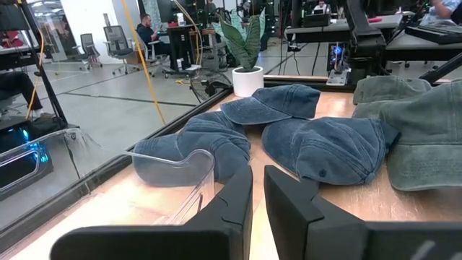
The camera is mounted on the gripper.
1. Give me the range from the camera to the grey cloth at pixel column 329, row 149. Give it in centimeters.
It's roughly 30.5cm from the lens.
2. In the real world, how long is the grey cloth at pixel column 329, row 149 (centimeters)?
Estimated 18.5cm.
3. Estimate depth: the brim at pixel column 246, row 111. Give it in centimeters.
Somewhere near 46.4cm.
